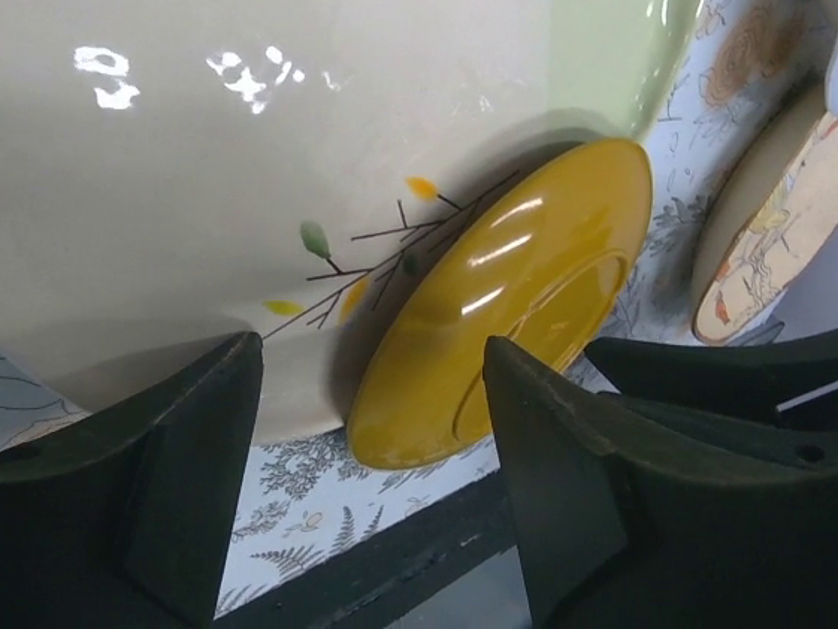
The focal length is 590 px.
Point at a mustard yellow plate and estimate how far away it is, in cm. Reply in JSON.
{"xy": [538, 271], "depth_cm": 17.1}
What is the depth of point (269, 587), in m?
0.246
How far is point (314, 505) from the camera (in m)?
0.231
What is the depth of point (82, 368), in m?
0.122
